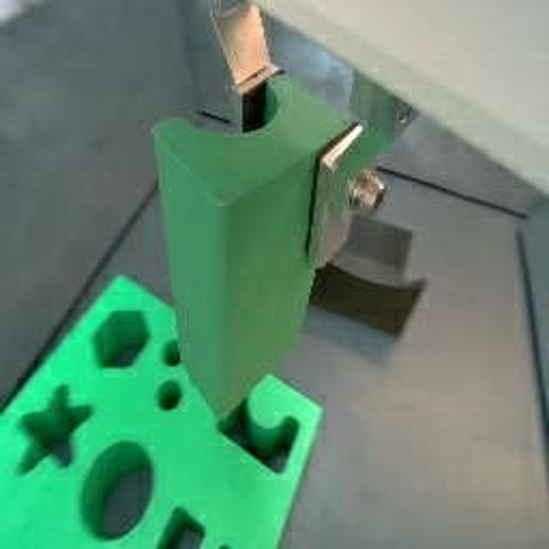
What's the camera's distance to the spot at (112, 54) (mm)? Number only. 426
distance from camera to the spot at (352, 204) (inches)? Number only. 4.9
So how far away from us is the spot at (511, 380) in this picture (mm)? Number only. 372
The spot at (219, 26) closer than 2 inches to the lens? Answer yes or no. No.
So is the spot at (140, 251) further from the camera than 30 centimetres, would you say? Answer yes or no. Yes.
